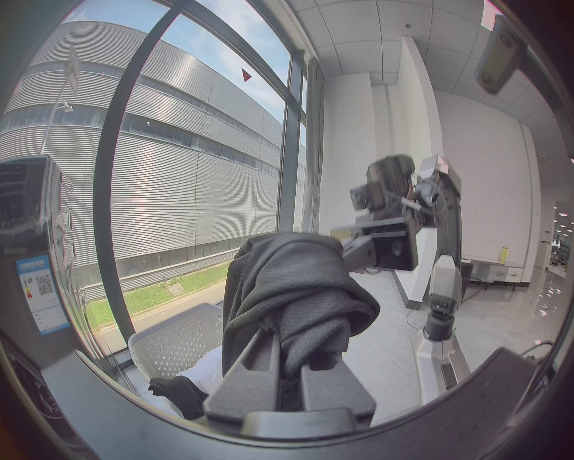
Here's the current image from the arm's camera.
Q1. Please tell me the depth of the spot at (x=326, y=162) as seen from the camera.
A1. 1.995 meters

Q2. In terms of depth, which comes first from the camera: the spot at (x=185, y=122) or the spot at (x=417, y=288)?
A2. the spot at (x=185, y=122)

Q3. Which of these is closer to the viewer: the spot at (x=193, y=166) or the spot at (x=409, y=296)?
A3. the spot at (x=193, y=166)

